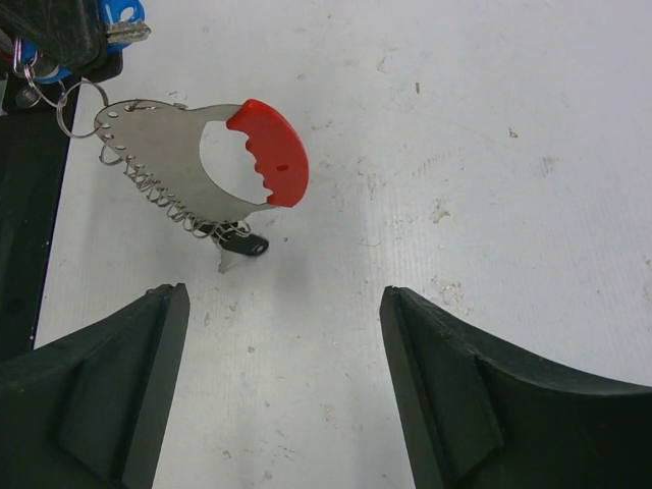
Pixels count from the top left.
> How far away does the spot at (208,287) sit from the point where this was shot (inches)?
14.4
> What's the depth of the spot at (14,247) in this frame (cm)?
39.2
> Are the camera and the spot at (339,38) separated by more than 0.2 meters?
yes
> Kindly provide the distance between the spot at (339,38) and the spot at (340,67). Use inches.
1.4
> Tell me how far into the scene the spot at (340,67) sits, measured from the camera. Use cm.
42.5
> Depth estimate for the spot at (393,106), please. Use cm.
40.5
